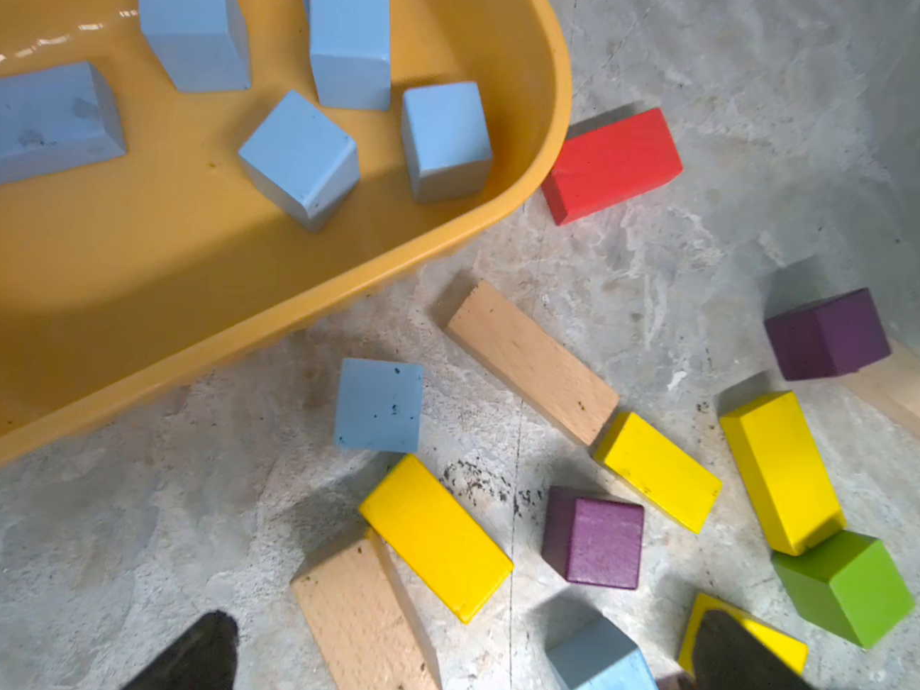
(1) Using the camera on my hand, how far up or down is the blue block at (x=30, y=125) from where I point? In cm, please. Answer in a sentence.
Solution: Relative to where the jaws point in the wrist view, the blue block at (x=30, y=125) is 8.0 cm up.
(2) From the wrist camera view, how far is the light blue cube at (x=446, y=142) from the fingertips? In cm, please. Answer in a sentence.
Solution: The distance from the fingertips to the light blue cube at (x=446, y=142) is 15.3 cm.
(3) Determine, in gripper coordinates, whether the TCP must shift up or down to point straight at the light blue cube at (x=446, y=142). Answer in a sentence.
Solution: To aim directly at the light blue cube at (x=446, y=142), the end effector must shift, in its own frame, up.
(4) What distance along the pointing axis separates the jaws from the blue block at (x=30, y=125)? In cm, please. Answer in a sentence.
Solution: Counting only the direction the gripper points, the blue block at (x=30, y=125) is ahead of the jaw tips by 12.9 cm.
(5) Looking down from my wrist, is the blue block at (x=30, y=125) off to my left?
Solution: Yes.
